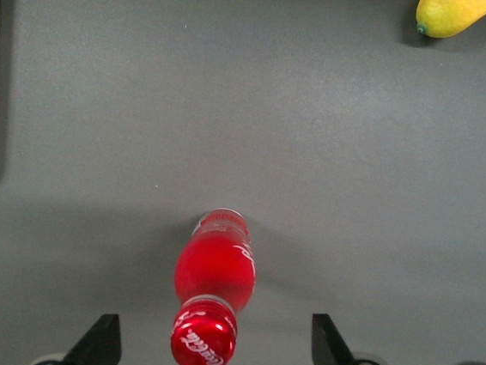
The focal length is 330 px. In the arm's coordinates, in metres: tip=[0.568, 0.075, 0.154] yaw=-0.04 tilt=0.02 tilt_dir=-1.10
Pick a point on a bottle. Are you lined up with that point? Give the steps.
Bottle: pixel (215, 274)
Going straight down, the gripper lands at: (212, 320)
Error right in the image ≈ 0.000 m
Error up in the image ≈ 0.014 m
Image right, in the arm's axes = (cos(yaw), sin(yaw)) = (cos(-0.04), sin(-0.04)) = (0.999, -0.040)
Image up, in the arm's axes = (-sin(yaw), cos(yaw)) = (0.040, 0.999)
Move = error right × image right + error up × image up = 0.000 × (0.999, -0.040) + 0.014 × (0.040, 0.999) = (0.001, 0.014) m
Goal = tip + move = (0.568, 0.075) + (0.001, 0.014) = (0.569, 0.089) m
Length of the move = √(0.001² + 0.014²) = 0.014 m
Lined up (within 0.02 m)? 0.014 < 0.02, so yes
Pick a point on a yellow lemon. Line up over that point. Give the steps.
Yellow lemon: pixel (440, 17)
Going straight down, the gripper lands at: (212, 320)
Error right in the image ≈ 0.178 m
Error up in the image ≈ 0.182 m
Image right, in the arm's axes = (cos(yaw), sin(yaw)) = (cos(-0.04), sin(-0.04)) = (0.999, -0.040)
Image up, in the arm's axes = (-sin(yaw), cos(yaw)) = (0.040, 0.999)
Move = error right × image right + error up × image up = 0.178 × (0.999, -0.040) + 0.182 × (0.040, 0.999) = (0.185, 0.175) m
Goal = tip + move = (0.568, 0.075) + (0.185, 0.175) = (0.753, 0.250) m
Length of the move = √(0.185² + 0.175²) = 0.255 m
Lined up already (within 0.02 m)? 0.255 ≥ 0.02, so no
